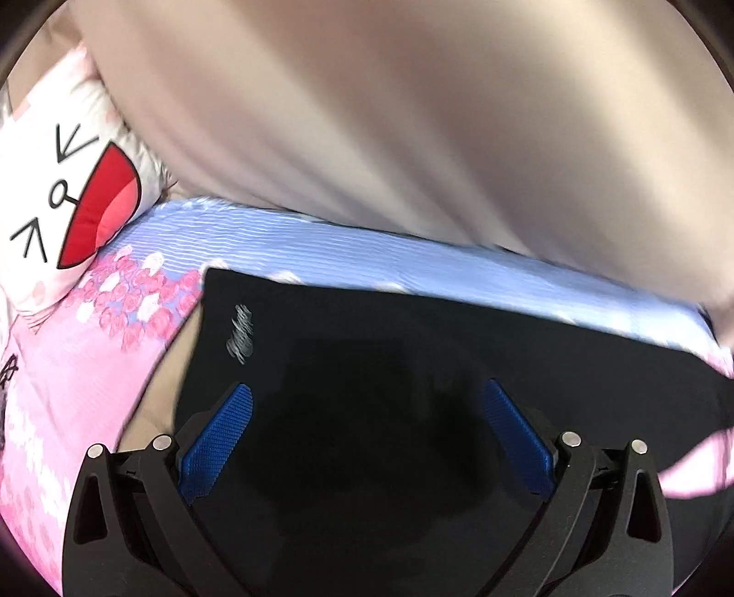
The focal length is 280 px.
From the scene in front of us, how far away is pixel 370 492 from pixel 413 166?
265 millimetres

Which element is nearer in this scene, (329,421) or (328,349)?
(329,421)

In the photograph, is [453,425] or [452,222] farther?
[452,222]

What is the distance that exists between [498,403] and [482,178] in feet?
0.64

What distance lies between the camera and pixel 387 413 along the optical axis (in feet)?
0.63

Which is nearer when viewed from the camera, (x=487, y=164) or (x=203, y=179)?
(x=487, y=164)

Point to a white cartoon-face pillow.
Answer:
(60, 193)

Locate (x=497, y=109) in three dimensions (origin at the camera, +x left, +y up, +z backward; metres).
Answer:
(-0.091, 0.131, -0.147)

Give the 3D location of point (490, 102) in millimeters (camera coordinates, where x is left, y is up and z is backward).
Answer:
(-85, 134, -144)

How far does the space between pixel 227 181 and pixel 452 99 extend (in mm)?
312

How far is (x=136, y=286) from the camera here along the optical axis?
268mm

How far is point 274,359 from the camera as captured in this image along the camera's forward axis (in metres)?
0.21

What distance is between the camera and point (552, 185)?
18.4 cm

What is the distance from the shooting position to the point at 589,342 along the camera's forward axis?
231mm

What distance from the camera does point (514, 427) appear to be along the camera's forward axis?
0.279 ft

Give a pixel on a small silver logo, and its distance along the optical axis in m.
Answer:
(241, 335), 0.225 m

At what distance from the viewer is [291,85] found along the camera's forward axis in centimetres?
18.7

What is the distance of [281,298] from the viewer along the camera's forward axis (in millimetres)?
247

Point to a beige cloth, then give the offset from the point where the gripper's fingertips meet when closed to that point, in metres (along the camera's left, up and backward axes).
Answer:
[390, 115], offset (-0.021, 0.184, -0.064)

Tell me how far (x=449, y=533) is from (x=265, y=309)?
0.755ft

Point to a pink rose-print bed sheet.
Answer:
(69, 377)
